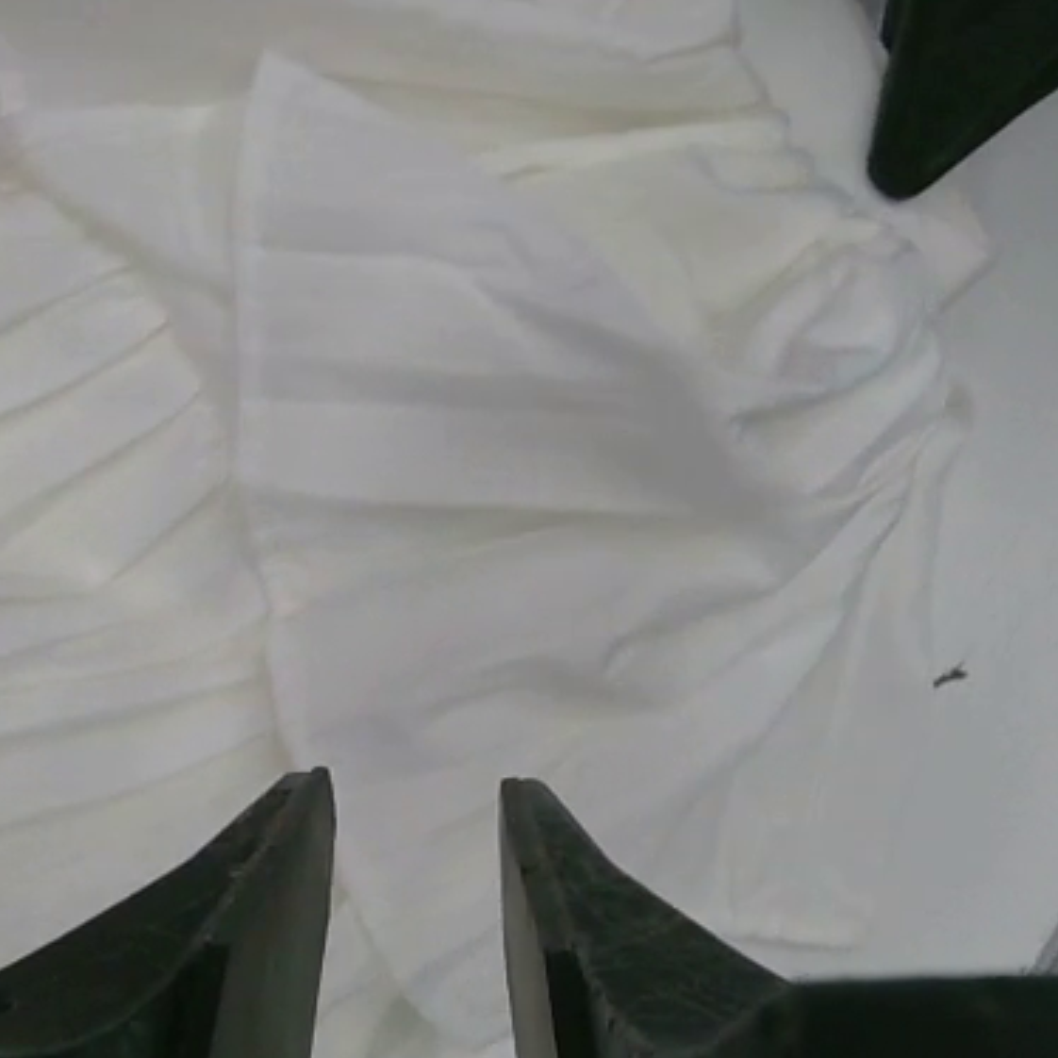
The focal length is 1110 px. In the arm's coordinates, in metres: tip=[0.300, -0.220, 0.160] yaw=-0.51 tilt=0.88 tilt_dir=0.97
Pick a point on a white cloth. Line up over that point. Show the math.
White cloth: at (420, 403)
Where the gripper would land: (376, 726)
Gap right in the picture ≈ 0.013 m
Gap up in the picture ≈ 0.086 m
Picture right, in the arm's axes = (cos(yaw), sin(yaw)) = (cos(-0.51), sin(-0.51)) = (0.873, -0.488)
Picture up, in the arm's axes = (-sin(yaw), cos(yaw)) = (0.488, 0.873)
Move = gap right × picture right + gap up × picture up = 0.013 × (0.873, -0.488) + 0.086 × (0.488, 0.873) = (0.053, 0.069) m
Target = tip + move = (0.300, -0.220) + (0.053, 0.069) = (0.353, -0.151) m
Length of the move = √(0.053² + 0.069²) = 0.087 m
Already lined up (within 0.02 m)? 0.087 ≥ 0.02, so no
